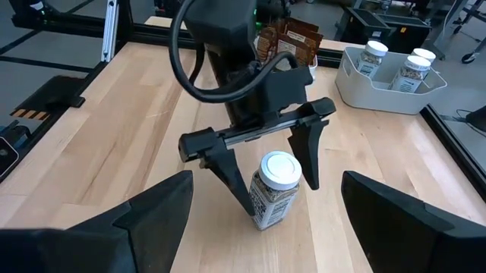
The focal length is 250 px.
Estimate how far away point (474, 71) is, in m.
2.788
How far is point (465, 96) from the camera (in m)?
2.363
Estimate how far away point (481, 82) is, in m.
2.617
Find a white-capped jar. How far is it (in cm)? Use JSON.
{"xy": [411, 75], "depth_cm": 49.8}
